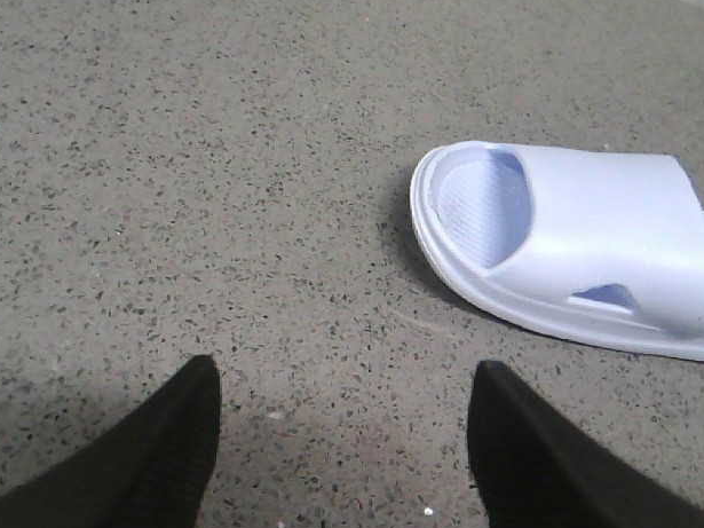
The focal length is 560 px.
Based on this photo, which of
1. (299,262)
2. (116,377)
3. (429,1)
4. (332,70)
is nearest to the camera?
(116,377)

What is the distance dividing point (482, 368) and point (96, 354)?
14.1 centimetres

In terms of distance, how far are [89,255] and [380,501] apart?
13.8 cm

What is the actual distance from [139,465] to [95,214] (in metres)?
0.172

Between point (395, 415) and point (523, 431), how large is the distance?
136 millimetres

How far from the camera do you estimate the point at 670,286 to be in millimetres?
236

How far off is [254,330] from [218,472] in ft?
0.171

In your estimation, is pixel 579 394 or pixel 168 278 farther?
pixel 579 394

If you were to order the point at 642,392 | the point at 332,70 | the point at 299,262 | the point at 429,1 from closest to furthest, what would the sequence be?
the point at 299,262 < the point at 642,392 < the point at 332,70 < the point at 429,1

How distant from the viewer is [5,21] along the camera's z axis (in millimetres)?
256

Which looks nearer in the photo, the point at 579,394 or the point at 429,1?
the point at 579,394

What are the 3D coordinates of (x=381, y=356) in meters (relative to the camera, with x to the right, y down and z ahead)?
(0.012, 0.038, 0.231)

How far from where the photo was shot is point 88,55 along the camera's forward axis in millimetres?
261

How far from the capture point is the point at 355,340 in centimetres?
23.1

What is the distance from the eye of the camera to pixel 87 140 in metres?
0.238

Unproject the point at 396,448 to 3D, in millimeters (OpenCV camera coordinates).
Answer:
(17, 68, 215)

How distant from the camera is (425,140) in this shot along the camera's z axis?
12.05 inches

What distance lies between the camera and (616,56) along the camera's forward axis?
1.383ft

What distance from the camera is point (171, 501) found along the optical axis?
8.5 cm

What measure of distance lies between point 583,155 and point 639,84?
0.190 metres

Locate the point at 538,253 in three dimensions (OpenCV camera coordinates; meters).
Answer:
(0.077, -0.004, 0.234)

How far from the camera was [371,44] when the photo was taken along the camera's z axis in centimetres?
33.5

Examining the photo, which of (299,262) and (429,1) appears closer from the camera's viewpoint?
(299,262)
